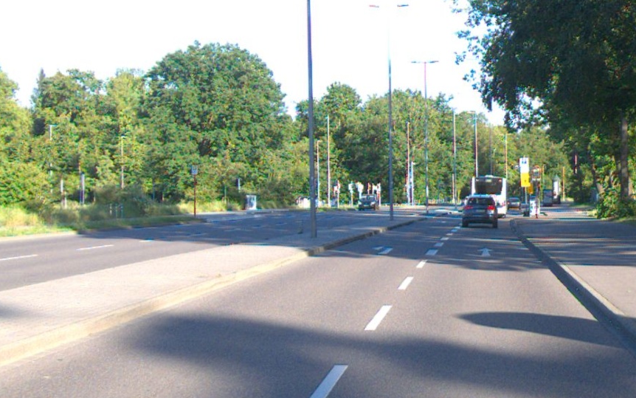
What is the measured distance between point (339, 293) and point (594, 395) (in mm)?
9934

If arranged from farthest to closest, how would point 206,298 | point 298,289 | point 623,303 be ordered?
point 298,289, point 206,298, point 623,303

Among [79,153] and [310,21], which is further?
[79,153]

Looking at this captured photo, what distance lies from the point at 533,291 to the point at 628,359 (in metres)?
8.12

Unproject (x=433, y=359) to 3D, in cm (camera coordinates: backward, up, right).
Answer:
(-1134, -147, 110)

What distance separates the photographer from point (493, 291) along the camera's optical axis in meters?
19.1

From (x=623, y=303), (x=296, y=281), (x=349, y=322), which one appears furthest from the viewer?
(x=296, y=281)

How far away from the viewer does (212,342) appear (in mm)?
12799

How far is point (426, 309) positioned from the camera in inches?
642

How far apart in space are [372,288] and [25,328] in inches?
317

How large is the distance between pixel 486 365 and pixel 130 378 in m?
3.19

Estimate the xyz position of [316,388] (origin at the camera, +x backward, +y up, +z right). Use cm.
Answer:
(-968, -146, 0)

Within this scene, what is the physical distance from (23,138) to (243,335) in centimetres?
5586

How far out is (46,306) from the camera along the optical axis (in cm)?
1536

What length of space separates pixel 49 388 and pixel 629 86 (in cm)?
4316

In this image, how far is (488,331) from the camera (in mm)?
13750

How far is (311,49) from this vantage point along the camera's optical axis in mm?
40882

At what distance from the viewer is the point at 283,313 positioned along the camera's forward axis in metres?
15.9

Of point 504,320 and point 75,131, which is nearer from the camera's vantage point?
point 504,320

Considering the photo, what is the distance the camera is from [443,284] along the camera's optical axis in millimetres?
20850

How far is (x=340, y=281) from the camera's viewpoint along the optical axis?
70.6ft

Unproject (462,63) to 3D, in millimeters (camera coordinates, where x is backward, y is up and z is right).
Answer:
(-64513, 7052, 7820)

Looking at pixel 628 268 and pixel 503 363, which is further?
pixel 628 268
